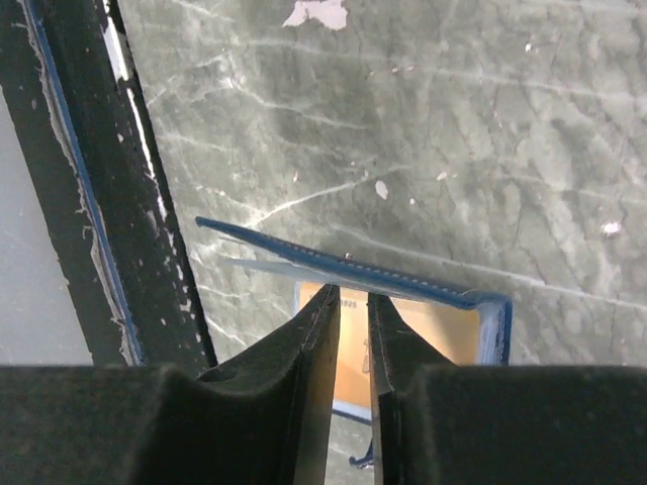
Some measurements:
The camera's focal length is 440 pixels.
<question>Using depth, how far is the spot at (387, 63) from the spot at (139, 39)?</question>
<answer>15 cm</answer>
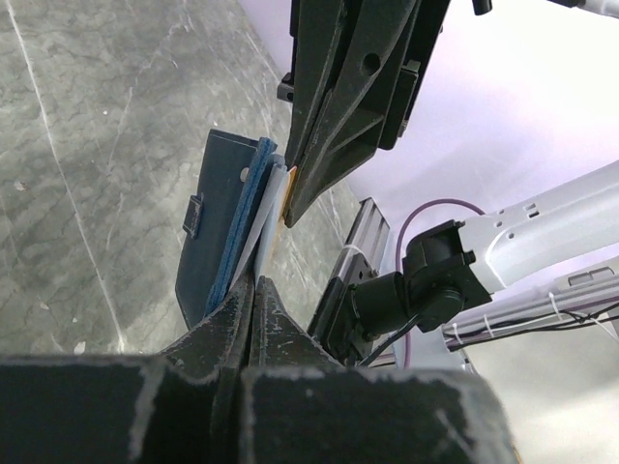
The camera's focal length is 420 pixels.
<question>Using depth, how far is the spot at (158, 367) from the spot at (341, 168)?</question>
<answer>20 cm</answer>
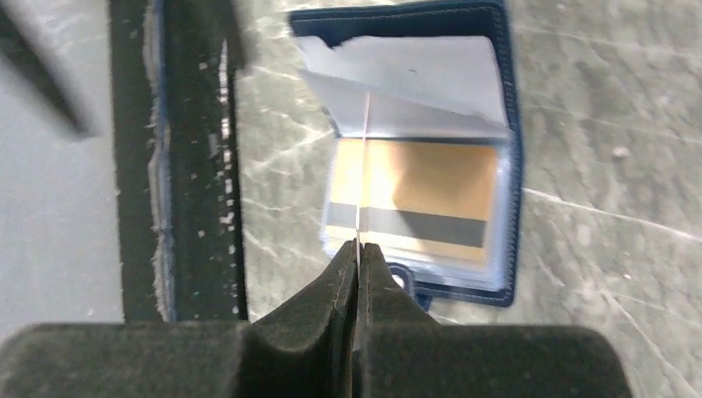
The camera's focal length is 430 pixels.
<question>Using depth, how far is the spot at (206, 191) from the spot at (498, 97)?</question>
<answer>21 cm</answer>
